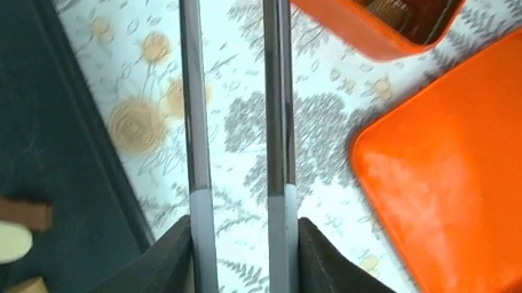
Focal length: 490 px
- Is the orange lid located at (485, 166) found to the left or right of the long metal tweezers located at (203, 200) in this wrist-cam image?
= right
- The orange lid located at (485, 166) is the goal; which way does the long metal tweezers located at (203, 200) move relative to the camera: farther or closer?
= farther
